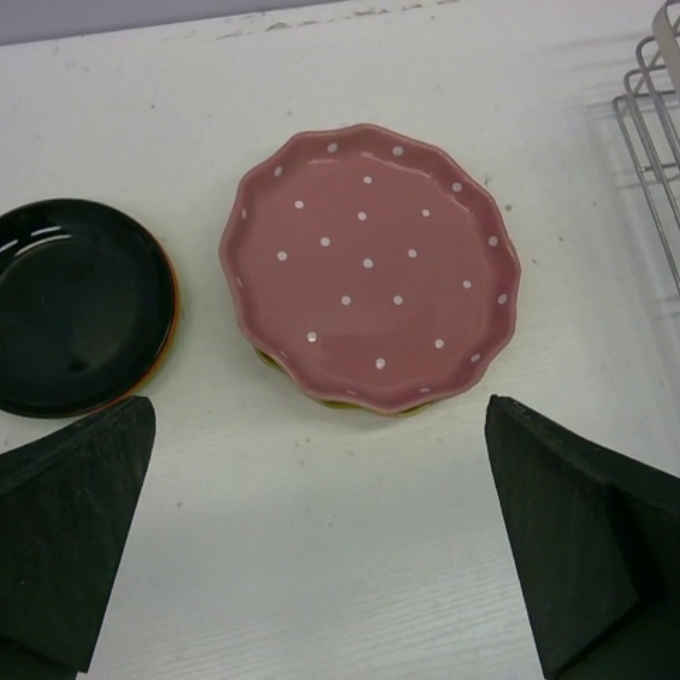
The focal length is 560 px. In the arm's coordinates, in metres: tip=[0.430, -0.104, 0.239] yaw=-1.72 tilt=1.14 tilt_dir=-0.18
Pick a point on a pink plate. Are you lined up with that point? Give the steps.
Pink plate: at (369, 258)
Spot straight below the gripper: (310, 459)
Gap right in the image ~ 0.035 m
Gap up in the image ~ 0.124 m
Image right, in the arm's axes = (cos(yaw), sin(yaw)) = (cos(-1.72), sin(-1.72)) = (-0.149, -0.989)
Image up, in the arm's axes = (-sin(yaw), cos(yaw)) = (0.989, -0.149)
Move = gap right * image right + gap up * image up = 0.035 * (-0.149, -0.989) + 0.124 * (0.989, -0.149) = (0.117, -0.053) m
Target = tip + move = (0.430, -0.104) + (0.117, -0.053) = (0.547, -0.157) m
Distance to move = sqrt(0.117**2 + (-0.053)**2) = 0.128 m
Lined up (within 0.02 m)? 0.128 >= 0.02, so no
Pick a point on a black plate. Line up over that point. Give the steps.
Black plate: at (57, 298)
Spot straight below the gripper: (310, 459)
Gap right in the image ~ -0.173 m
Gap up in the image ~ 0.106 m
Image right, in the arm's axes = (cos(yaw), sin(yaw)) = (cos(-1.72), sin(-1.72)) = (-0.149, -0.989)
Image up, in the arm's axes = (-sin(yaw), cos(yaw)) = (0.989, -0.149)
Move = gap right * image right + gap up * image up = -0.173 * (-0.149, -0.989) + 0.106 * (0.989, -0.149) = (0.131, 0.155) m
Target = tip + move = (0.430, -0.104) + (0.131, 0.155) = (0.561, 0.051) m
Distance to move = sqrt(0.131**2 + 0.155**2) = 0.203 m
Already lined up (within 0.02 m)? 0.203 >= 0.02, so no
